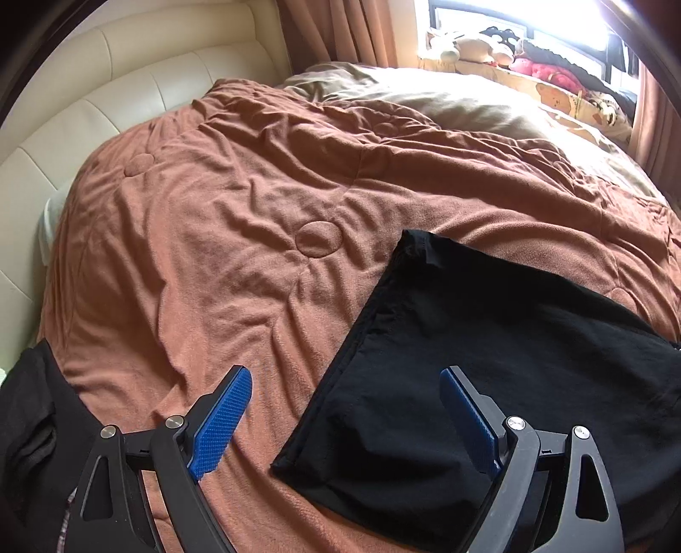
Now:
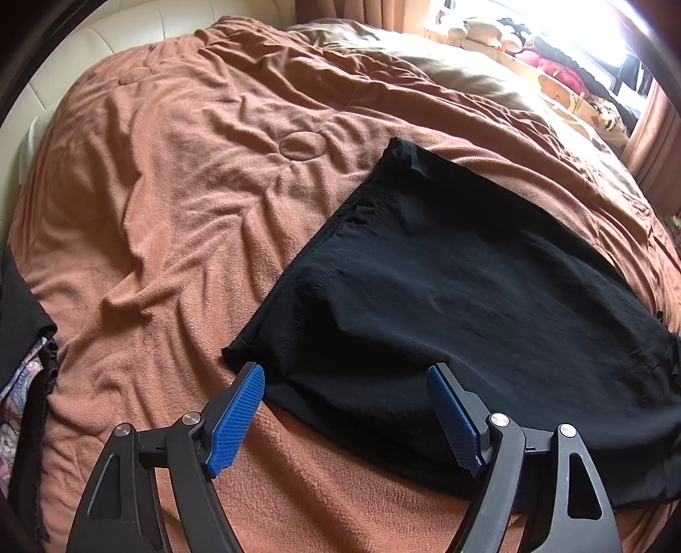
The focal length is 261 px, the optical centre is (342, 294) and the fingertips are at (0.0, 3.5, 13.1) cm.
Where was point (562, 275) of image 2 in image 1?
[578, 345]
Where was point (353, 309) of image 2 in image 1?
[377, 431]
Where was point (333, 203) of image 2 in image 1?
[354, 308]
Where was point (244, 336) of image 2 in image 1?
[288, 456]
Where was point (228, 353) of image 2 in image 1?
[276, 468]
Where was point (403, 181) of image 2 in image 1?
[419, 279]
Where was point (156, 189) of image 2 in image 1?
[183, 295]
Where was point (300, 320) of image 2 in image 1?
[334, 443]
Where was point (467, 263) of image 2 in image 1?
[483, 358]
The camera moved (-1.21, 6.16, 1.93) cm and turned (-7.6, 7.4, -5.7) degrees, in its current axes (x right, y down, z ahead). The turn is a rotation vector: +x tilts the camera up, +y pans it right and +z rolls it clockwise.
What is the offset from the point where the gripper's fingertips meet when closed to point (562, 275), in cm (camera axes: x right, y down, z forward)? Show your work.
Match in image 1: (578, 345)
Lens distortion: too large to triangulate
Estimated depth ≈ 18.1 cm
Right of the camera ≈ 20.8 cm
Down from the camera ≈ -1.8 cm
Offset = (right, down, depth) - fingertips = (20.8, -1.8, 18.1) - (0.0, 3.5, 13.1) = (20.8, -5.3, 5.0) cm
Between the fingers? no
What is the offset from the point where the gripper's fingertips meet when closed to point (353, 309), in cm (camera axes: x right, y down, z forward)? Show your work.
Match in image 1: (377, 431)
Lens distortion: too large to triangulate
Estimated depth ≈ 15.3 cm
Right of the camera = (x - centre x) · depth / focal length = (353 - 342) · 15.3 / 261 = 0.6 cm
Down from the camera = (y - centre y) · depth / focal length = (309 - 294) · 15.3 / 261 = 0.9 cm
Offset = (right, down, depth) - fingertips = (0.6, 0.9, 15.3) - (0.0, 3.5, 13.1) = (0.6, -2.6, 2.2) cm
Between the fingers? no
